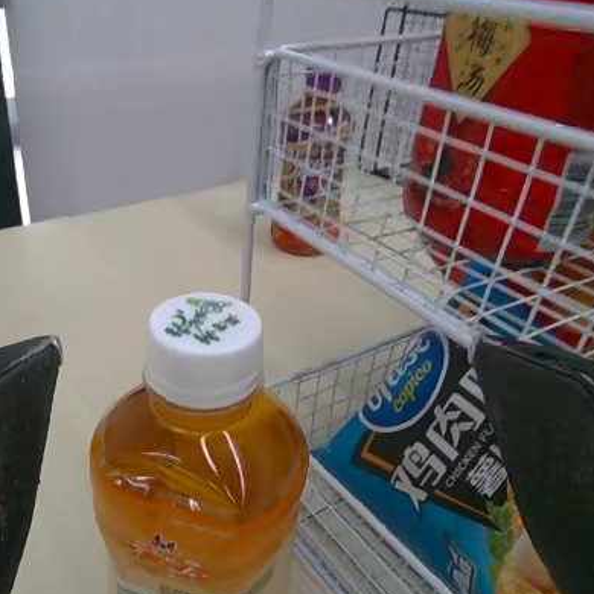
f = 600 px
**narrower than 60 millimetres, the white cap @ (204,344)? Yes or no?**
Yes.

